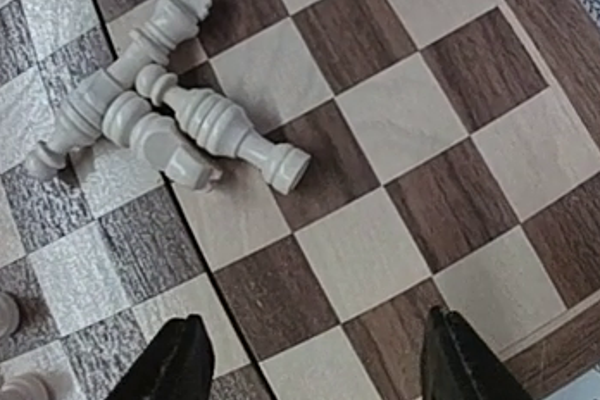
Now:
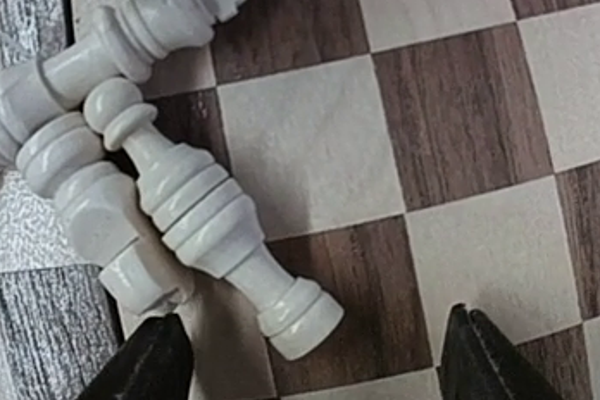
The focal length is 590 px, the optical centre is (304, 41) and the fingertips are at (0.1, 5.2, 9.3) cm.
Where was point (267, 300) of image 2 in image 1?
[261, 159]
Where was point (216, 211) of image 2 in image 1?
[220, 113]
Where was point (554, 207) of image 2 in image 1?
[424, 70]
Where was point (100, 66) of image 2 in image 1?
[139, 59]
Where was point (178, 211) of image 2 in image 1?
[199, 119]
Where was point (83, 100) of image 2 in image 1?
[134, 81]
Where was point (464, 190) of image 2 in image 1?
[365, 74]
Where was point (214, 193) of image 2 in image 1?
[217, 105]
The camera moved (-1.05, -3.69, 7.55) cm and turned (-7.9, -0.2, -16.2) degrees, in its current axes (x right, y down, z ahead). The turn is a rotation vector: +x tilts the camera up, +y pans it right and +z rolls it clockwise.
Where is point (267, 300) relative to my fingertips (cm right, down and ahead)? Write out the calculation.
Match in image 1: (261, 159)
Lens distortion: large, but it mostly cancels out here
Corrected for the turn = (261, 159) rotated by (7.9, 0.2, 16.2) degrees = (244, 61)
Shift in y = 61 - 300 = -239 px
Pixels from centre = 61 - 41 = 20 px
Depth = (focal length · move down - pixels from centre · move ahead) / shift = (590 · (-3.69) - 20 · 7.55) / (-239) = (-2177.1 - 151) / (-239) = -2328.1 / (-239) = 9.7 cm
Right of the camera ≈ -0.7 cm
Down from the camera ≈ 4.6 cm
From the fingertips = (right, down, depth) - fingertips = (-0.7, 4.6, 9.7) - (0.1, 5.2, 9.3) = (-0.8, -0.6, 0.4) cm
Between the fingers? maybe
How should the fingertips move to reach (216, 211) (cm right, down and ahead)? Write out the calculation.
Match in image 1: (220, 113)
Lens distortion: small
Corrected for the turn = (220, 113) rotated by (7.9, 0.2, 16.2) degrees = (217, 7)
Shift in y = 7 - 211 = -204 px
Pixels from centre = 7 - 41 = -34 px
Depth = (focal length · move down - pixels from centre · move ahead) / shift = (590 · (-3.69) - (-34) · 7.55) / (-204) = (-2177.1 - (-256.7)) / (-204) = -1920.4 / (-204) = 9.4 cm
Right of the camera = (x - centre x) · depth / focal length = (216 - 304) · 9.4 / 590 = -1.4 cm
Down from the camera = (y - centre y) · depth / focal length = (211 - 41) · 9.4 / 590 = 2.7 cm
From the fingertips = (right, down, depth) - fingertips = (-1.4, 2.7, 9.4) - (0.1, 5.2, 9.3) = (-1.5, -2.5, 0.1) cm
Between the fingers? no
